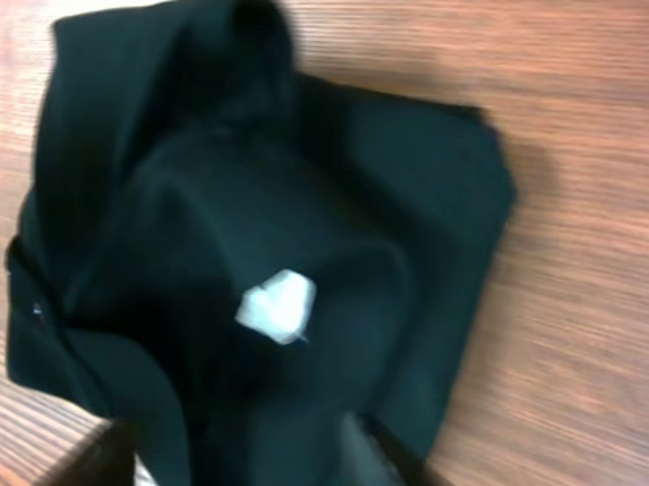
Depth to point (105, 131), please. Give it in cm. 18.8
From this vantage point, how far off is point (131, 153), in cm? 17.9
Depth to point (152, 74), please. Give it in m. 0.171
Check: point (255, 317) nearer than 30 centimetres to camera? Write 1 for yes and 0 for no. 1
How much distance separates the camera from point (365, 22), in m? 0.223
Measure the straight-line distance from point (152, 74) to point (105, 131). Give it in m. 0.034
